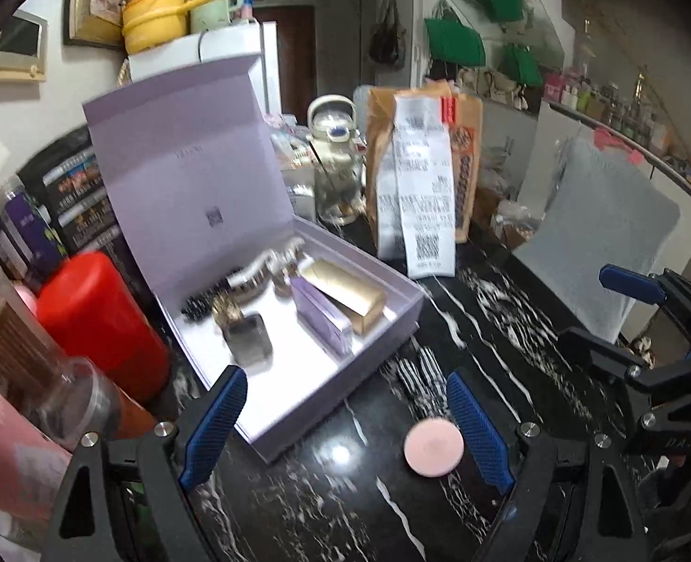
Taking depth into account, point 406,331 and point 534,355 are 17.4 cm apart.
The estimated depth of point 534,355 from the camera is 29.2 cm.
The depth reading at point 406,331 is 30.4 cm.
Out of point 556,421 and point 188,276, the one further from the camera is point 188,276.
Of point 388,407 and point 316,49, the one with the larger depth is point 316,49.
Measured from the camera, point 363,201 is 51.7 cm away.
